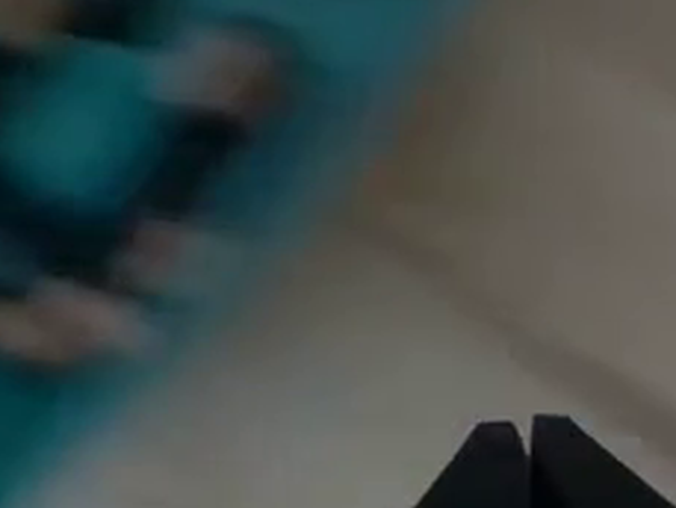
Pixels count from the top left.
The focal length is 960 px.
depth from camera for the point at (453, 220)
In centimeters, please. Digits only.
17.6

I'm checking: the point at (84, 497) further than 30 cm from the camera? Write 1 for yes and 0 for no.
0

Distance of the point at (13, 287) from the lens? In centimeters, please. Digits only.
20.9

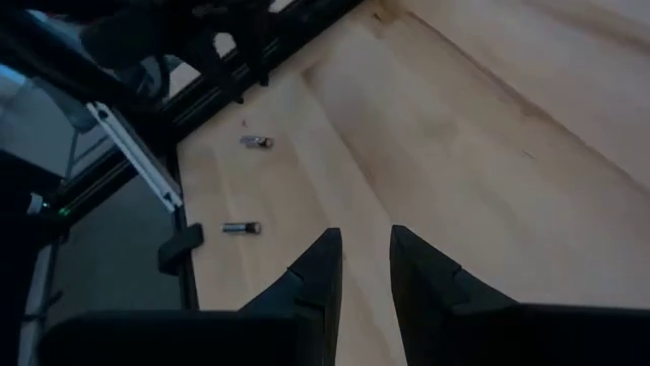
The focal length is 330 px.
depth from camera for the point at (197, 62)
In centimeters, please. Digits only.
26.9

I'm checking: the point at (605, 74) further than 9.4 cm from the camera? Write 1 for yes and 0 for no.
1

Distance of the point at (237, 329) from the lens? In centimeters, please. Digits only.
3.6

